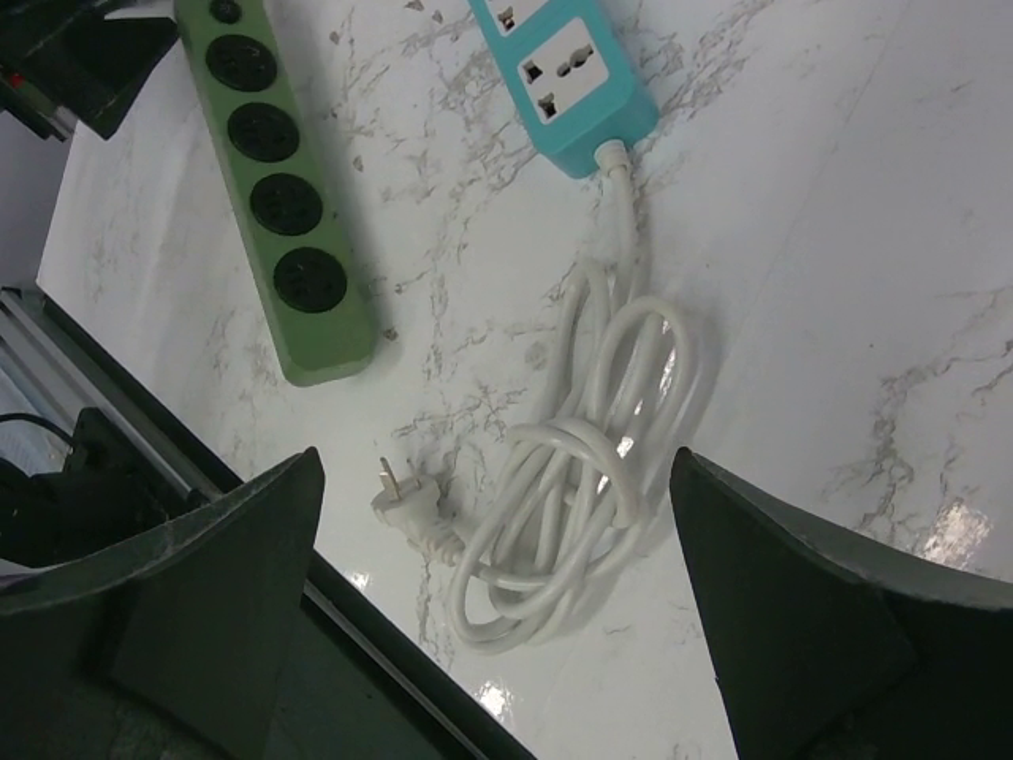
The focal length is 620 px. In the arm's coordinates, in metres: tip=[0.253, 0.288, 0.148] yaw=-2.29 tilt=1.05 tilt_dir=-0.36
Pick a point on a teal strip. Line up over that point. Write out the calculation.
Teal strip: pixel (562, 64)
Going straight down, the gripper lands at: (660, 452)
Gap right in the picture ≈ -0.026 m
Gap up in the picture ≈ 0.163 m
Picture right, in the arm's axes = (cos(yaw), sin(yaw)) = (cos(-2.29), sin(-2.29)) = (-0.659, -0.752)
Picture up, in the arm's axes = (-sin(yaw), cos(yaw)) = (0.752, -0.659)
Move = gap right × picture right + gap up × picture up = -0.026 × (-0.659, -0.752) + 0.163 × (0.752, -0.659) = (0.140, -0.088) m
Goal = tip + move = (0.253, 0.288) + (0.140, -0.088) = (0.393, 0.200) m
Distance to move = √(0.140² + (-0.088)²) = 0.165 m
Lined up before the move (within 0.02 m)? 0.165 ≥ 0.02, so no
